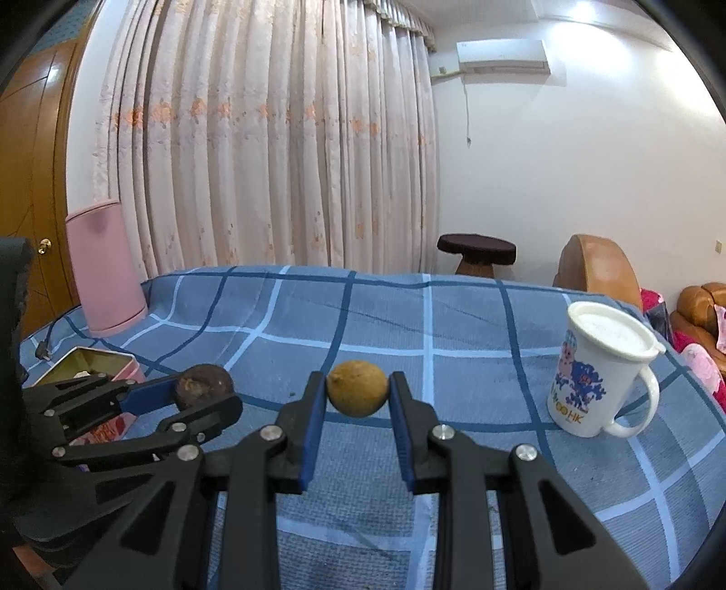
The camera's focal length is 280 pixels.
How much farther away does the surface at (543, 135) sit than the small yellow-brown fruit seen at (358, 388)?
Around 1.40 meters

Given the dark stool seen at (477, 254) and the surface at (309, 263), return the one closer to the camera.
The surface at (309, 263)

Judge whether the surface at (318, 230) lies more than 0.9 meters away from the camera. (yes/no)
Yes

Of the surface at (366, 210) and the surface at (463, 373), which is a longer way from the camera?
The surface at (366, 210)

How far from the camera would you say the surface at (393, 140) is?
Around 1.75 meters

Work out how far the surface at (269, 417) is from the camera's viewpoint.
Around 0.22 meters

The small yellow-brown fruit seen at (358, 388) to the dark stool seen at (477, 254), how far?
Around 1.93 meters

